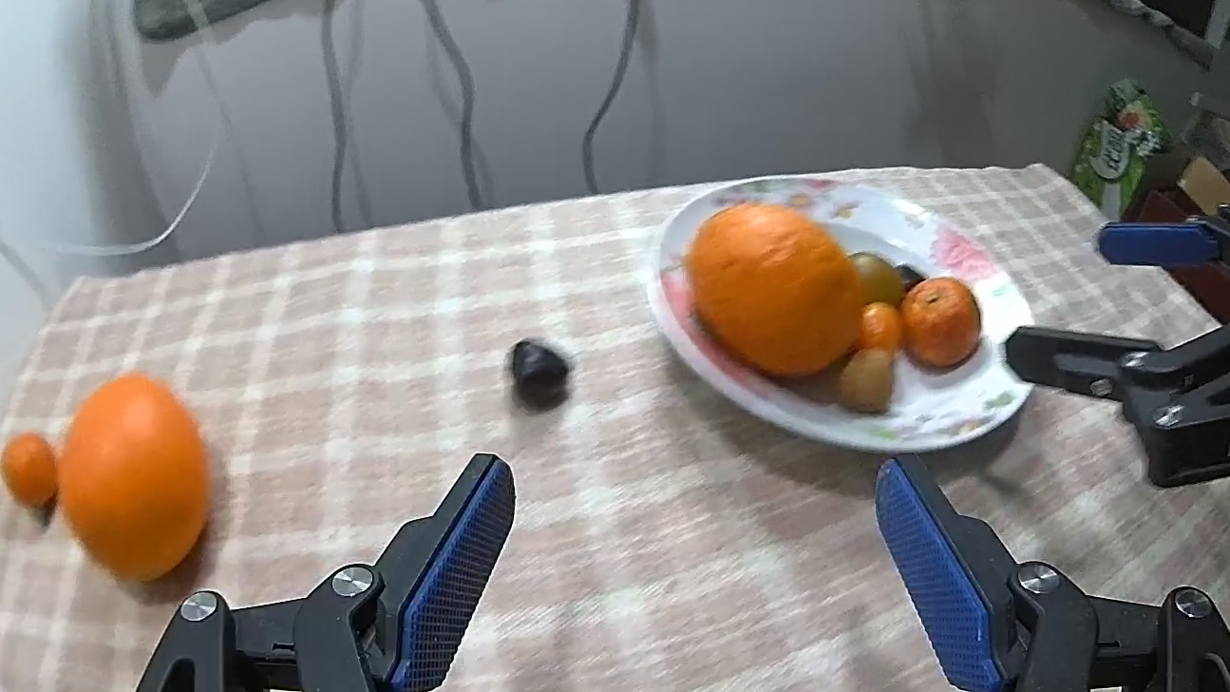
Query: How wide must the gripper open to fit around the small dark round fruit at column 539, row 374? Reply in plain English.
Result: 0.9 inches
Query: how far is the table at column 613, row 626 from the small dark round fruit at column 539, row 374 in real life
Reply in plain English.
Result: They're about 3.9 inches apart.
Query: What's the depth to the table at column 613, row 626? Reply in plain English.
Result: Looks like 6.3 inches.
